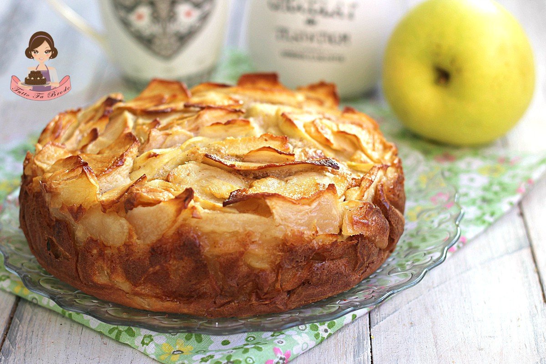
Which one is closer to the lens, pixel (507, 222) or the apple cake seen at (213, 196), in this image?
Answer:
The apple cake seen at (213, 196) sits closer.
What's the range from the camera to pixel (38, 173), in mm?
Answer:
Roughly 497 millimetres.
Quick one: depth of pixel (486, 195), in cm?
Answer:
Maybe 61.0 centimetres.
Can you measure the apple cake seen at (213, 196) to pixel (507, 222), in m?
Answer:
I'd say 0.216 metres.
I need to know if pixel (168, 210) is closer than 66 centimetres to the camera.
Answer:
yes
